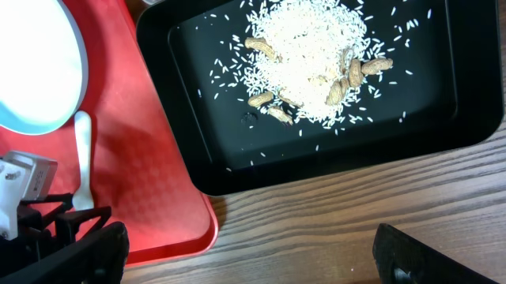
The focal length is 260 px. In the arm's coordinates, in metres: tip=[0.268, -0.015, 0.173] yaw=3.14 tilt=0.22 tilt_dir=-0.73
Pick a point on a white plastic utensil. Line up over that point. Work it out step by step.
White plastic utensil: at (83, 198)
Where the gripper would land: (280, 127)
Error right in the picture ≈ -0.257 m
Error up in the picture ≈ -0.107 m
Picture right, in the arm's axes = (cos(yaw), sin(yaw)) = (cos(3.14), sin(3.14)) = (-1.000, 0.002)
Picture up, in the arm's axes = (-sin(yaw), cos(yaw)) = (-0.002, -1.000)
Move = error right · picture right + error up · picture up = -0.257 · (-1.000, 0.002) + (-0.107) · (-0.002, -1.000) = (0.257, 0.106) m
New position = tip + move = (0.268, -0.015) + (0.257, 0.106) = (0.525, 0.091) m
Distance to move = √(0.257² + 0.106²) = 0.278 m
Lined up before moving (within 0.02 m)? 0.278 ≥ 0.02, so no
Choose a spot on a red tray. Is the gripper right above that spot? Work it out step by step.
Red tray: at (141, 182)
Where the gripper would land: (280, 127)
Error right in the picture ≈ -0.171 m
Error up in the picture ≈ -0.079 m
Picture right, in the arm's axes = (cos(yaw), sin(yaw)) = (cos(3.14), sin(3.14)) = (-1.000, 0.002)
Picture up, in the arm's axes = (-sin(yaw), cos(yaw)) = (-0.002, -1.000)
Move = error right · picture right + error up · picture up = -0.171 · (-1.000, 0.002) + (-0.079) · (-0.002, -1.000) = (0.171, 0.079) m
New position = tip + move = (0.268, -0.015) + (0.171, 0.079) = (0.439, 0.064) m
Distance to move = √(0.171² + 0.079²) = 0.188 m
Lined up (within 0.02 m)? 0.188 ≥ 0.02, so no
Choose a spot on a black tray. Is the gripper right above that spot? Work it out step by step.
Black tray: at (448, 97)
Where the gripper would land: (280, 127)
Error right in the picture ≈ 0.150 m
Error up in the picture ≈ 0.034 m
Picture right, in the arm's axes = (cos(yaw), sin(yaw)) = (cos(3.14), sin(3.14)) = (-1.000, 0.002)
Picture up, in the arm's axes = (-sin(yaw), cos(yaw)) = (-0.002, -1.000)
Move = error right · picture right + error up · picture up = 0.150 · (-1.000, 0.002) + 0.034 · (-0.002, -1.000) = (-0.150, -0.034) m
New position = tip + move = (0.268, -0.015) + (-0.150, -0.034) = (0.118, -0.049) m
Distance to move = √((-0.150)² + (-0.034)²) = 0.154 m
Lined up (within 0.02 m)? 0.154 ≥ 0.02, so no
